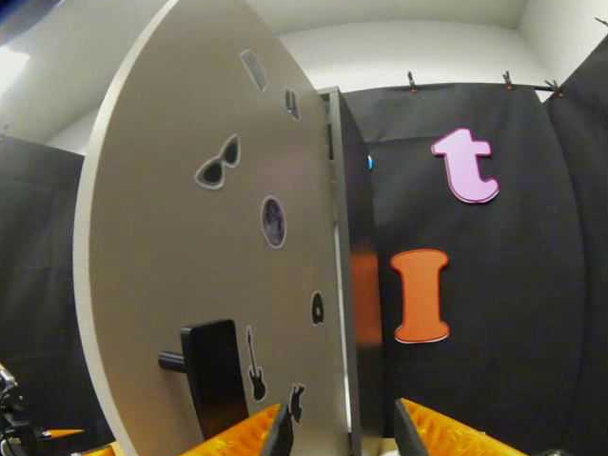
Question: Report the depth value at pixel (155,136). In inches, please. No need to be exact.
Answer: 5 in

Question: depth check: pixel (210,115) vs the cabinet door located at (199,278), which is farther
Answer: Pixel (210,115)

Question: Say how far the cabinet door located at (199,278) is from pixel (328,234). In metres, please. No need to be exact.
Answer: 0.23 m

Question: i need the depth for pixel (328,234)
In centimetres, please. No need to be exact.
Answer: 37 cm

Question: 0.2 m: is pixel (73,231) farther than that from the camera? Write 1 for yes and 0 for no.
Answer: 0

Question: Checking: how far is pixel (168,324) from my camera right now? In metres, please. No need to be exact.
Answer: 0.12 m

